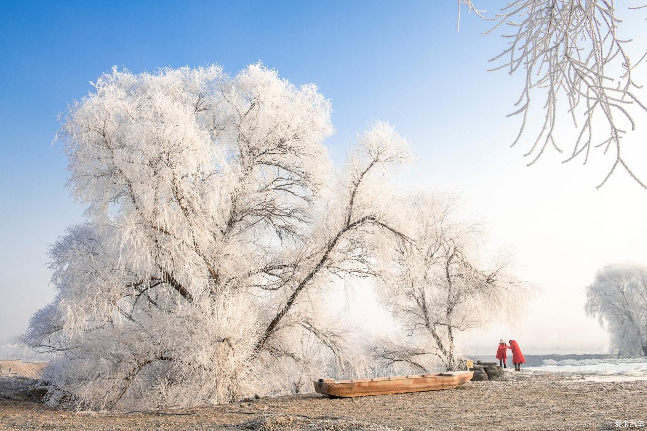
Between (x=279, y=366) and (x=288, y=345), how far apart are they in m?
0.58

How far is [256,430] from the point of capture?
4617 millimetres

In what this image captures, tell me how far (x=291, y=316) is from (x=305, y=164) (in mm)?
3825

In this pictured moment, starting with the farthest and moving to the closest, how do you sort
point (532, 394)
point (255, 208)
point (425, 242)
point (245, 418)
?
point (425, 242) → point (255, 208) → point (532, 394) → point (245, 418)

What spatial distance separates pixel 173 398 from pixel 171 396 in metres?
0.08

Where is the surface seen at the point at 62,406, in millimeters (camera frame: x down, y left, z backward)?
(3640, 4979, -8336)

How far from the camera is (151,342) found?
9008 millimetres

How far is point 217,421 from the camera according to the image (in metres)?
5.58

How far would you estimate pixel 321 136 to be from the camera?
1157 cm

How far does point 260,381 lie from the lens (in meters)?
9.66

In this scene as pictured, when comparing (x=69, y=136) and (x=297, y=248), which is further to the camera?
(x=297, y=248)

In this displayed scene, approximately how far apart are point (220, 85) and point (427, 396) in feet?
30.0

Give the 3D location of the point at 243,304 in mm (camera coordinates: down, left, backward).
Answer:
(1852, 1665, -9109)

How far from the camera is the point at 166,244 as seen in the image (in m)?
8.40

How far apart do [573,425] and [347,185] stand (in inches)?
271

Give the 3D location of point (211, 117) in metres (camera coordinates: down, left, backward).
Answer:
(-2.62, 2.98, -11.67)

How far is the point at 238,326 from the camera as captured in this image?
8.59 m

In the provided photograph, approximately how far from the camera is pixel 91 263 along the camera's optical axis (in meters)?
8.77

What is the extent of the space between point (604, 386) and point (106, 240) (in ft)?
33.8

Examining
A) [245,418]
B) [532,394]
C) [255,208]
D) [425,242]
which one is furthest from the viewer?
[425,242]

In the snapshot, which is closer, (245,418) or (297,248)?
(245,418)

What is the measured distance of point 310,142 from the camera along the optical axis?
1118 cm

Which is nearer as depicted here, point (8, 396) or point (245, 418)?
point (245, 418)
